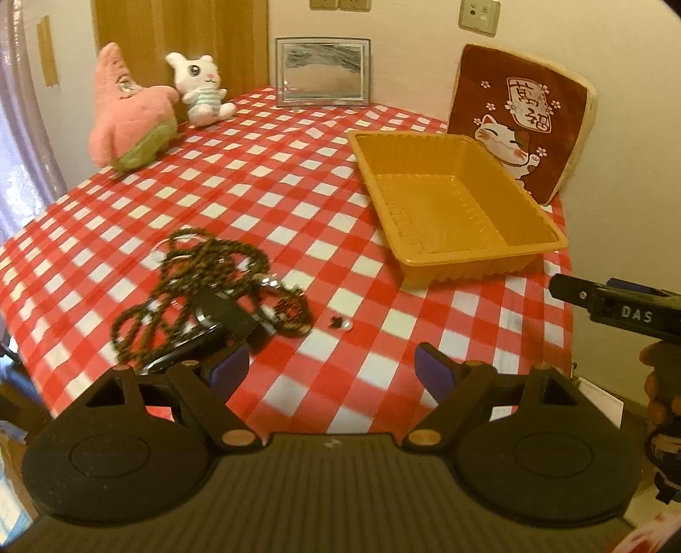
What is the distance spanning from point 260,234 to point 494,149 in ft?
1.352

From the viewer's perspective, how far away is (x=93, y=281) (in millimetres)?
299

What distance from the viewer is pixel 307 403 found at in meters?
0.230

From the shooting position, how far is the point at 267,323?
0.278 m

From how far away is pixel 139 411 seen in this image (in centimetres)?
6.1

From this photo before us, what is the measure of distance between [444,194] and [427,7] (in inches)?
18.85

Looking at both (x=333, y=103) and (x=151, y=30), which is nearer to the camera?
(x=151, y=30)

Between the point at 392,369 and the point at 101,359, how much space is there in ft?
0.888

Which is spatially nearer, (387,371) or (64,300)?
(387,371)

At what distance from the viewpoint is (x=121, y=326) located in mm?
264

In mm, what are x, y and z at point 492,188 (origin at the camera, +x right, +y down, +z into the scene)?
(228, -116, 399)

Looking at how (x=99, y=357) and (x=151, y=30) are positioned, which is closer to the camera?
(x=99, y=357)

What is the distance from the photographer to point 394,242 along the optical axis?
27.4 centimetres

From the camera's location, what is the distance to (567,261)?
35.5 cm

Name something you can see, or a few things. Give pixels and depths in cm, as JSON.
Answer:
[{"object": "small loose bead", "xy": [341, 324], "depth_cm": 28.2}, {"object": "orange tray", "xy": [456, 260], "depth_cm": 26.8}, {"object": "checked tablecloth", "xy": [273, 179], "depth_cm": 45.4}]

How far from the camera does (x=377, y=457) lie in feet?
0.179

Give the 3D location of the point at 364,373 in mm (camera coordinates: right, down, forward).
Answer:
(27, 85, 251)

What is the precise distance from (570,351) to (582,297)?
137mm
